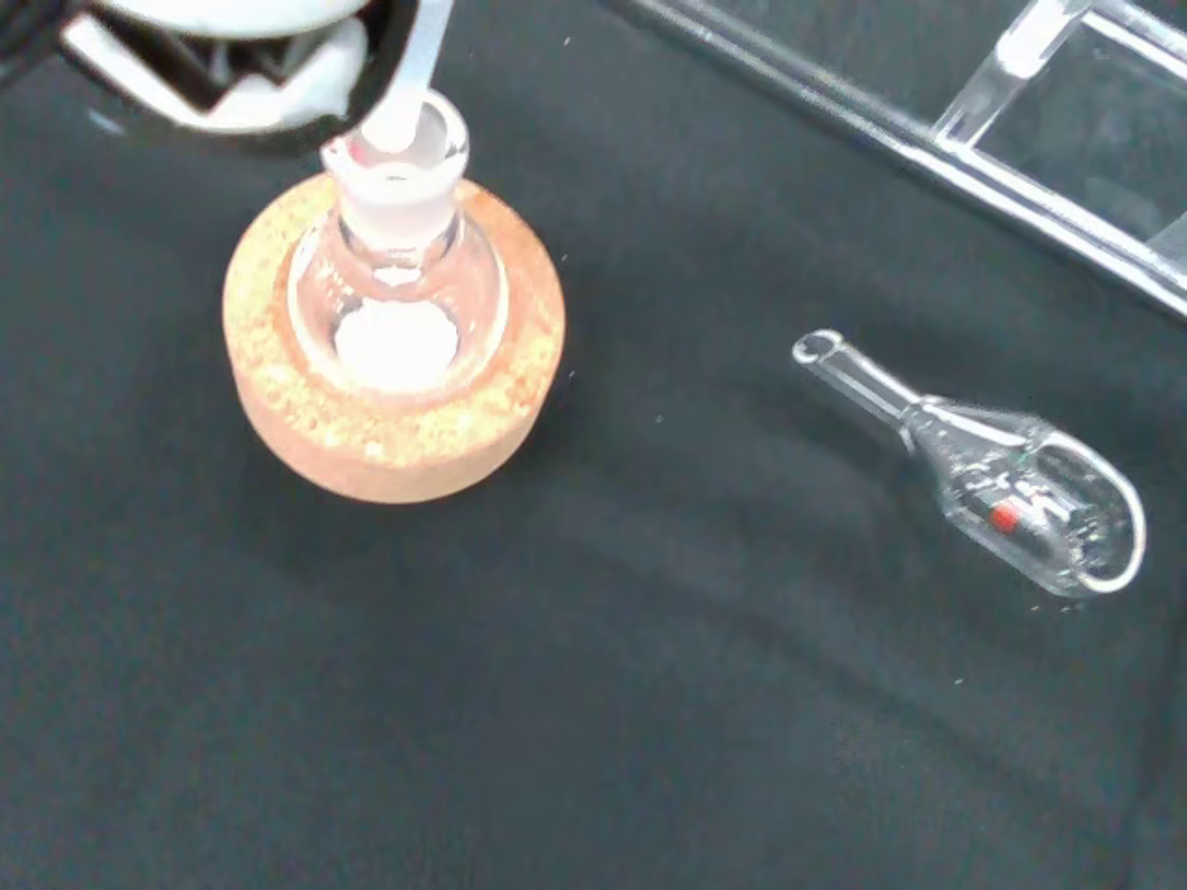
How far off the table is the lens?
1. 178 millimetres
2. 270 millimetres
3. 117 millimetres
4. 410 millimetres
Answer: 2
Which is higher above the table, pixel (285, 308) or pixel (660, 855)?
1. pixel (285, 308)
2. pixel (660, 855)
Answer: 1
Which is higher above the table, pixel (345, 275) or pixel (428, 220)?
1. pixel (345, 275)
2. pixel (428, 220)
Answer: 2
